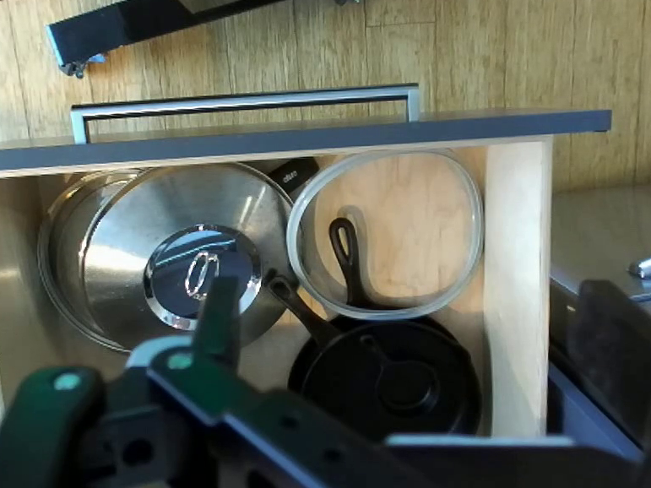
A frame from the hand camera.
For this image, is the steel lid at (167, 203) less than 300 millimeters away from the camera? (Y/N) N.
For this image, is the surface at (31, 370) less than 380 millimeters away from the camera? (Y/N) N.
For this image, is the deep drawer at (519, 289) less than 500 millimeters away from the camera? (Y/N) N.
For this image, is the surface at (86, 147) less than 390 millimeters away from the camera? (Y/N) N.
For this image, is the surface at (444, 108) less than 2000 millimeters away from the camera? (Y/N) Y.
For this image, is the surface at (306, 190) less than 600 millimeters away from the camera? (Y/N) N.
